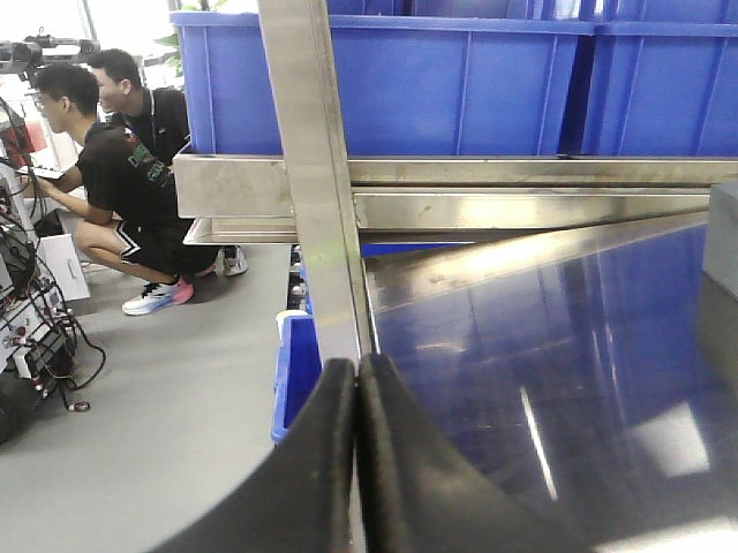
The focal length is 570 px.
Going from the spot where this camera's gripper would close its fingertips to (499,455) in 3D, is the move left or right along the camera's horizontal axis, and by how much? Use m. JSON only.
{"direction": "right", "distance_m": 0.077}

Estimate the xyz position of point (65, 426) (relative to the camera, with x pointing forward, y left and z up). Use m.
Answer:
(1.804, 0.919, -0.547)

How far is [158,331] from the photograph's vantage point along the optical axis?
7.575 ft

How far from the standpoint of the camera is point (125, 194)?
7.465 feet

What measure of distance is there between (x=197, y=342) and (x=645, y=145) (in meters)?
1.83

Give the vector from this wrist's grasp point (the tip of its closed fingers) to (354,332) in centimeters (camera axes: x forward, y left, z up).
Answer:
(54.6, 0.4, -6.3)

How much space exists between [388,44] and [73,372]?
6.084ft

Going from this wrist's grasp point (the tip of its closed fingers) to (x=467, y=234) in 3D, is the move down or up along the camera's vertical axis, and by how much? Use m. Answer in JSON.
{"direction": "up", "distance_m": 0.051}

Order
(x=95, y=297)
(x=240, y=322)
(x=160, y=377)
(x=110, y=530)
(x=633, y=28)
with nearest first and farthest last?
1. (x=633, y=28)
2. (x=110, y=530)
3. (x=160, y=377)
4. (x=240, y=322)
5. (x=95, y=297)

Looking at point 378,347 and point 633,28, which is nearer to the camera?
point 378,347

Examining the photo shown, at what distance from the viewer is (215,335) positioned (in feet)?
7.27

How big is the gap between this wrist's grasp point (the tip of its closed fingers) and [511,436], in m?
0.24

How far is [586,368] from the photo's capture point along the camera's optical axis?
385mm

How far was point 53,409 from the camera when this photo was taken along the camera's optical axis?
6.203ft

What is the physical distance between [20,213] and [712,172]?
2.23 m

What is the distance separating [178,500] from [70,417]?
606mm

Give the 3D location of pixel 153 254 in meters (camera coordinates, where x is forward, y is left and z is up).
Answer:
(2.419, 0.863, -0.005)

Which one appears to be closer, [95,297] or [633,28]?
[633,28]

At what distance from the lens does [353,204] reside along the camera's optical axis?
2.033 feet

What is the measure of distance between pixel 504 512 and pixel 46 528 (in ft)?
5.61

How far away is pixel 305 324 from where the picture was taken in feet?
3.79

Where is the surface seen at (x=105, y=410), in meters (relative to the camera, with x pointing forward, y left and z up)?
(1.859, 0.817, -0.512)

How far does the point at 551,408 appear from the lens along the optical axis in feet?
1.14

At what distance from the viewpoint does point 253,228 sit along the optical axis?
683mm

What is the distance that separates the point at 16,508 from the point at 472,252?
1.51 meters

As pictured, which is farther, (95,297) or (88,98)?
(95,297)

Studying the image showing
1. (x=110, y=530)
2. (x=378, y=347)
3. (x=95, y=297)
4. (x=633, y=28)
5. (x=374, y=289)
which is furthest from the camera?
(x=95, y=297)
